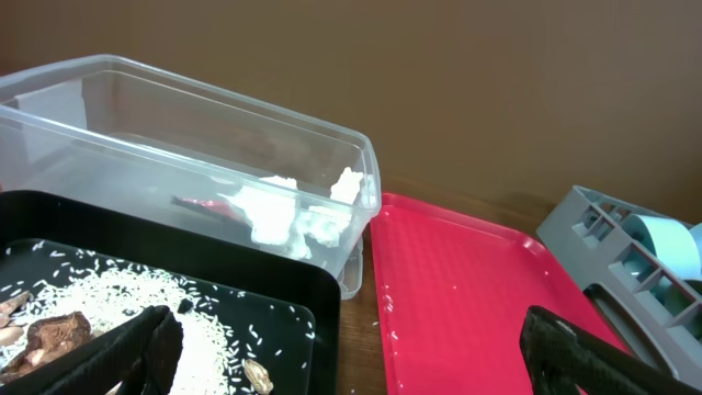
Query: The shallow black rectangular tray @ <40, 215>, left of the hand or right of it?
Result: left
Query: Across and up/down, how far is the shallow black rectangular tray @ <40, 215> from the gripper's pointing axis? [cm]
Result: left 24.3; down 6.1
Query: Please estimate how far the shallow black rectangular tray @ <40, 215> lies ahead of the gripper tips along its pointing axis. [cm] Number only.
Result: 17.0
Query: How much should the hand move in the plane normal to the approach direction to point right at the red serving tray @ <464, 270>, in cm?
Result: right 14.2; down 20.7
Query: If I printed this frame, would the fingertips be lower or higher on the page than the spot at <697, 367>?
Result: higher
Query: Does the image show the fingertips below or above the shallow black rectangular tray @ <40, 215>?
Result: below
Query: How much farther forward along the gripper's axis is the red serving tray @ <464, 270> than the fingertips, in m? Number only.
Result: 0.293
